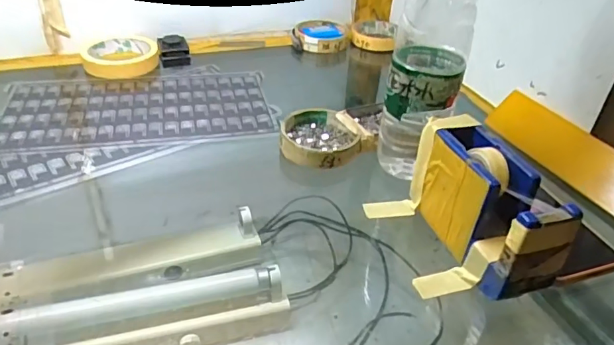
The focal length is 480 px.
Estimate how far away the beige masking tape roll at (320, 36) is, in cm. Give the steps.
Edge pixels: (290, 35), (349, 35)
True size: about 9.1 cm
Apparent size = 349 - 290 = 59 px
Depth = focal length * true size / apparent size = 480 * 9.1 / 59 = 74.0 cm
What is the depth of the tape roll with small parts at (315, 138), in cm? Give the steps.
Edge pixels: (279, 138), (360, 138)
True size: about 8.3 cm
Apparent size = 360 - 279 = 81 px
Depth = focal length * true size / apparent size = 480 * 8.3 / 81 = 49.2 cm
